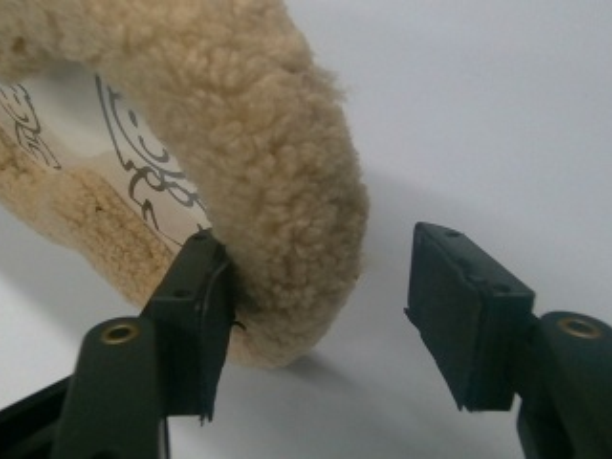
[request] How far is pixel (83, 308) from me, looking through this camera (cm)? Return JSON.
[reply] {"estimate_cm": 17.5}
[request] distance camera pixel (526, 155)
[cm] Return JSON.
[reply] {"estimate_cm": 19.1}
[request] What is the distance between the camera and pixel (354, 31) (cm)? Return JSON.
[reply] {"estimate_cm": 24.8}
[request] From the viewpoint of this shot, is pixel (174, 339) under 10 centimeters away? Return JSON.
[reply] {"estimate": true}
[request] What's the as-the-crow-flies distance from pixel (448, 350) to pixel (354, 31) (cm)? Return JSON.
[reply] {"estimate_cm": 21.8}
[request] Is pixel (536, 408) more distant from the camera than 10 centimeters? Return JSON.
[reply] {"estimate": false}
